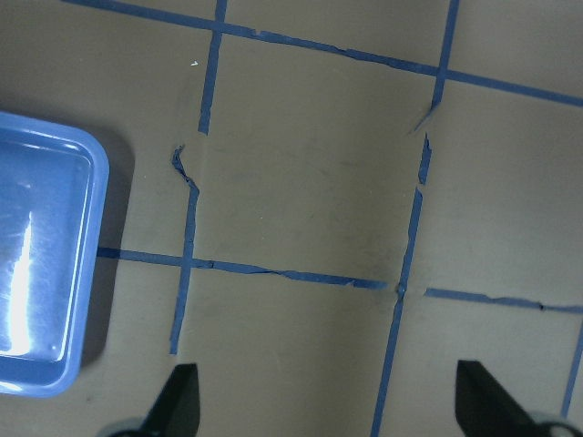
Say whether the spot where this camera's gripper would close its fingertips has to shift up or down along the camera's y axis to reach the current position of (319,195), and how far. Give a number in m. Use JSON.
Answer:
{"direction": "up", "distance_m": 0.082}

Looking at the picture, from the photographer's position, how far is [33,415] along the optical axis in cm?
44.3

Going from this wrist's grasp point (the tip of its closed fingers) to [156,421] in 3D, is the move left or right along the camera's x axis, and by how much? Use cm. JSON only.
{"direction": "left", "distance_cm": 4.8}

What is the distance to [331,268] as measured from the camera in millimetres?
462

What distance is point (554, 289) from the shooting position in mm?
499

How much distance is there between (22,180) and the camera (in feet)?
1.35

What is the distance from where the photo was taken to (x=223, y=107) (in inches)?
16.81

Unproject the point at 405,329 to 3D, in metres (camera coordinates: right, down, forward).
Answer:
(0.128, 0.126, 0.482)

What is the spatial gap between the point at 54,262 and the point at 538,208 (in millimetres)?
527

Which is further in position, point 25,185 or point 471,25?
point 471,25

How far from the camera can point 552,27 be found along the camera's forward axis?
1.505 feet

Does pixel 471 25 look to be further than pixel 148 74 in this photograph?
Yes

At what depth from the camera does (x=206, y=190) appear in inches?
17.14

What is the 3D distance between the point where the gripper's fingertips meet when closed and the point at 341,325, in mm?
320

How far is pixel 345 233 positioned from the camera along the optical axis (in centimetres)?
45.9

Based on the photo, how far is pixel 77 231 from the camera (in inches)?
16.70

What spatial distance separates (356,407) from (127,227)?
323 millimetres

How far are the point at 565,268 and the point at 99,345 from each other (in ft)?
1.74

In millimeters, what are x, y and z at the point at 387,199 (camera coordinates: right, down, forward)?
(102, -20, 460)

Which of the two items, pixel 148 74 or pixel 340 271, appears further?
pixel 340 271

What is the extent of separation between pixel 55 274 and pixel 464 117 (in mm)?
458

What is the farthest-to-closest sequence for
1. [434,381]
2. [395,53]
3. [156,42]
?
[434,381]
[395,53]
[156,42]

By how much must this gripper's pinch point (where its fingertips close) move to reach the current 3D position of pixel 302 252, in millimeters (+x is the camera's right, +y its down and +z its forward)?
(-2, -21, 296)

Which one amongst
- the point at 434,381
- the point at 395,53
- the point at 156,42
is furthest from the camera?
the point at 434,381

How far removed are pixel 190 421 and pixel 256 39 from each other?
37.7 centimetres

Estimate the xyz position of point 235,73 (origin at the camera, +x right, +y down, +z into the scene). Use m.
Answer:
(-0.058, -0.146, 0.424)

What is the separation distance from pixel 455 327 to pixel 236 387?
257 millimetres
